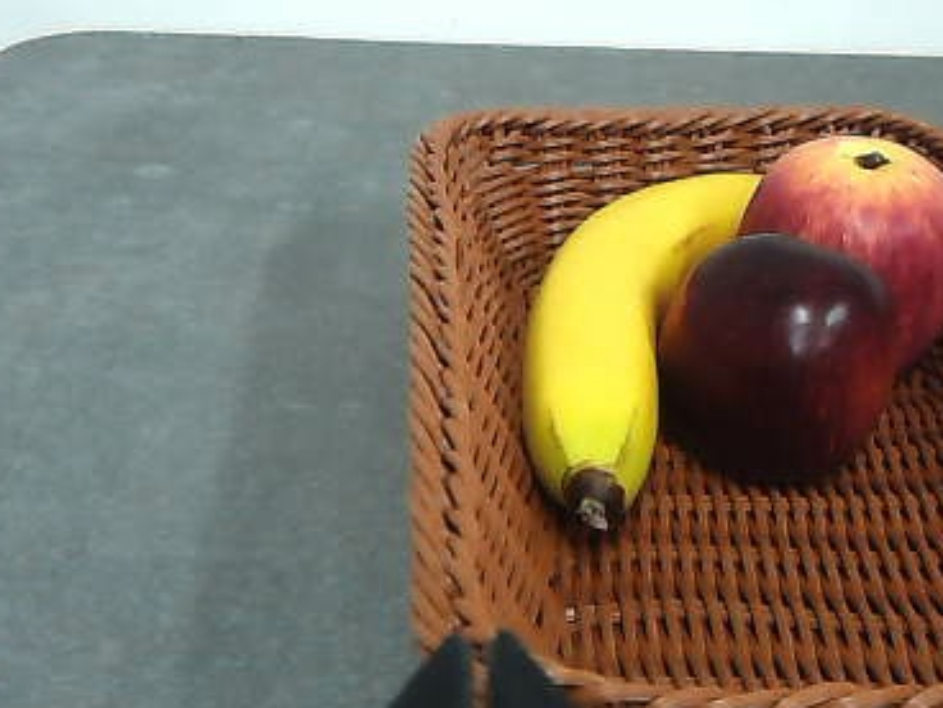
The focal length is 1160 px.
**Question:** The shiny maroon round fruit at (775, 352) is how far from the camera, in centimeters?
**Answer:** 30.2 cm

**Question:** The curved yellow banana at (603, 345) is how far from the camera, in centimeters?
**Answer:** 31.3 cm

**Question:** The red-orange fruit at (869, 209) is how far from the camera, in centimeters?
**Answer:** 34.0 cm

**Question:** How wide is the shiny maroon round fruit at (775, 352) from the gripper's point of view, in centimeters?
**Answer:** 6.1 cm

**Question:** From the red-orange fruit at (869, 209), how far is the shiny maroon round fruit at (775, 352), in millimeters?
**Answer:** 68 mm

